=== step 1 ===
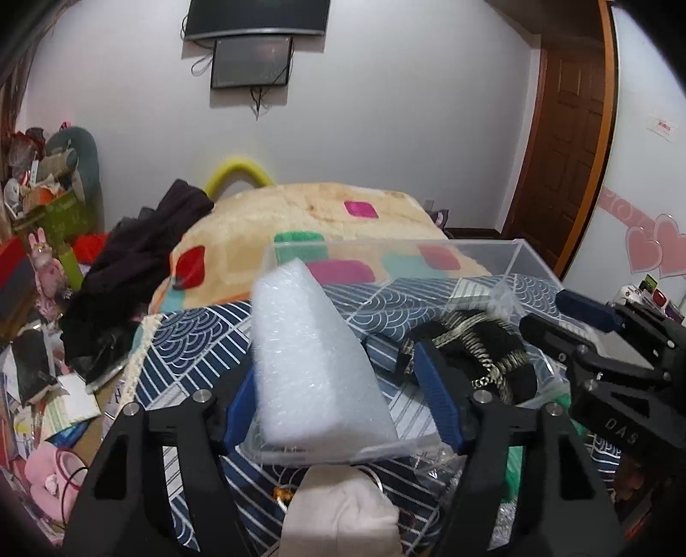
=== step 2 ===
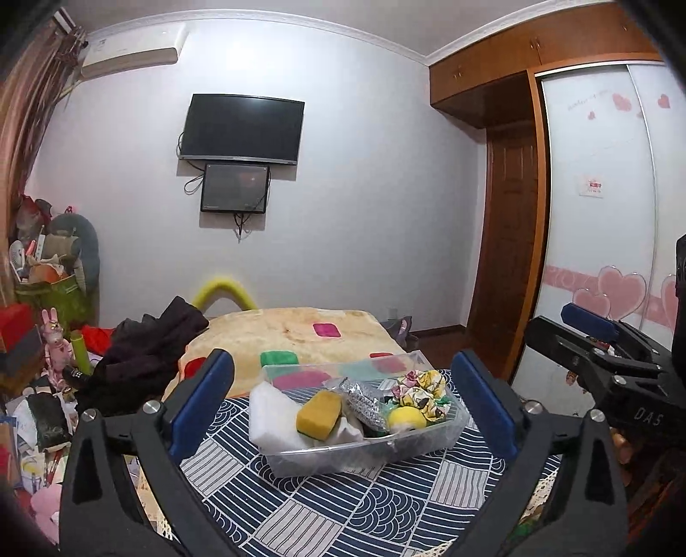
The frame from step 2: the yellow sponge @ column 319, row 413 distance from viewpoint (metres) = 0.257
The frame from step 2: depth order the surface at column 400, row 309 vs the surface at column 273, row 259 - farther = surface at column 400, row 309
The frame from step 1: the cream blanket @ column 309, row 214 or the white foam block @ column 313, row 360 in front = white foam block
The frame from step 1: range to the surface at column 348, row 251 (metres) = 0.219
